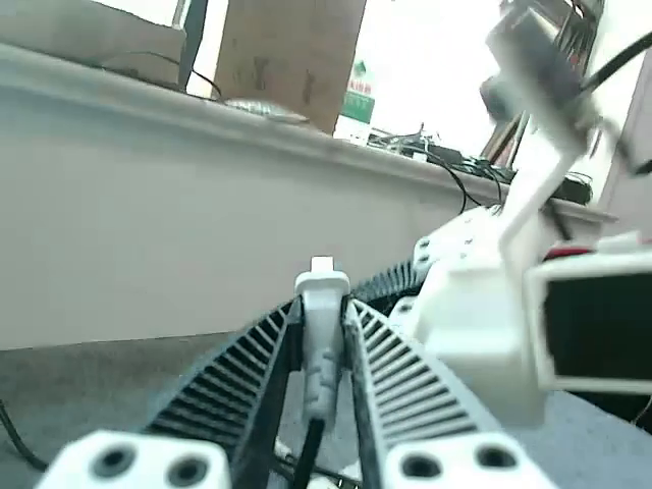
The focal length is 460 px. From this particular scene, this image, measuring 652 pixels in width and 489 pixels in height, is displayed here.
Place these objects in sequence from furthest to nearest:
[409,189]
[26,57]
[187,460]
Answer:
[409,189]
[26,57]
[187,460]

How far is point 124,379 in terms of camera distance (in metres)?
0.44

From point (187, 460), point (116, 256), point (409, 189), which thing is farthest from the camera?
point (409, 189)

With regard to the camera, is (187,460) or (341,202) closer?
(187,460)

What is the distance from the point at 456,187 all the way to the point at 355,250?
0.24m

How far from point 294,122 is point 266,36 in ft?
0.45

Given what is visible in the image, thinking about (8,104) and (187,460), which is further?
(8,104)

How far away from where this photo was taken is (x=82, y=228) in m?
0.47

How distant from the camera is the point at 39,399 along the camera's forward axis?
382 millimetres

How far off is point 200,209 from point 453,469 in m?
0.51

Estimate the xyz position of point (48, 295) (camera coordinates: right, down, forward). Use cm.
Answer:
(-27.9, 5.2, 46.3)

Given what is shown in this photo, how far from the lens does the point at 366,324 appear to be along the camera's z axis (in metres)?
0.12

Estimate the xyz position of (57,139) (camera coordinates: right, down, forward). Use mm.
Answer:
(-255, -99, 438)

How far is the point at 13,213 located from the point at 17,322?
108 millimetres

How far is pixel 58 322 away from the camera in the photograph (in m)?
0.47

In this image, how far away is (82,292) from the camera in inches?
19.01

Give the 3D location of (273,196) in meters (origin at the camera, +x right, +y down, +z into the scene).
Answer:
(-0.070, -0.063, 0.601)

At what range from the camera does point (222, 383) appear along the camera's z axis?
97 mm

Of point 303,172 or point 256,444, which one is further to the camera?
point 303,172

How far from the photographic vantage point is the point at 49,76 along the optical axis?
0.41m

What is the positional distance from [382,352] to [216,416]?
3.8cm

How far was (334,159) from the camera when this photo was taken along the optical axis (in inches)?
25.32

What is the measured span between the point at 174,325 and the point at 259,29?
0.40 meters
